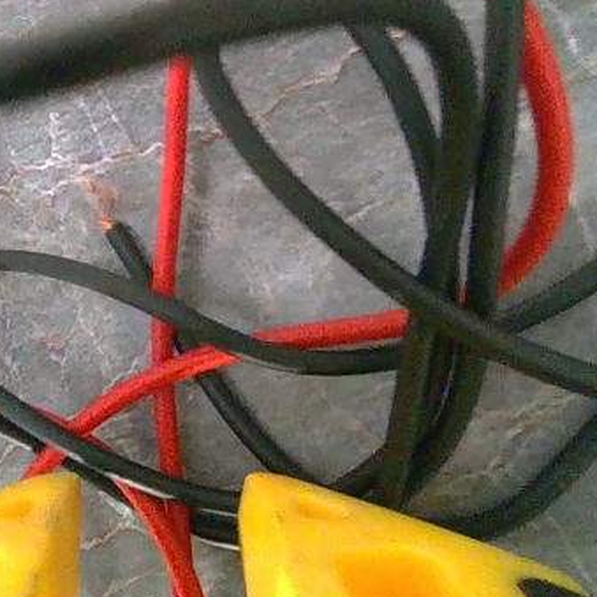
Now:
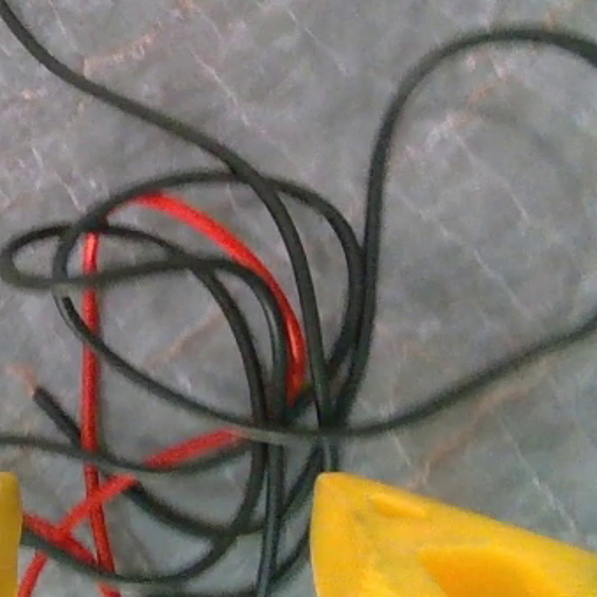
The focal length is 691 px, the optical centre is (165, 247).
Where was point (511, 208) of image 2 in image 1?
out of view
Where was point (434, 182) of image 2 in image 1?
out of view
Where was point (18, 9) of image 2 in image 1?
out of view
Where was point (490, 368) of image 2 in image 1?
out of view
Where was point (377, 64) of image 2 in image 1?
out of view
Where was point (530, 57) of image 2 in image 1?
out of view
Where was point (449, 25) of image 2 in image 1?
out of view
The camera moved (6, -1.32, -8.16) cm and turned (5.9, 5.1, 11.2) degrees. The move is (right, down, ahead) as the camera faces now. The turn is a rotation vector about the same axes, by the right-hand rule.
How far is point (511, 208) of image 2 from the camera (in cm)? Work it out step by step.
Same point in image 1: out of view, so can't triangulate
Estimated depth ≈ 13.6 cm
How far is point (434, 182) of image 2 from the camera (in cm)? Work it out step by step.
Same point in image 1: out of view, so can't triangulate
Estimated depth ≈ 14.2 cm
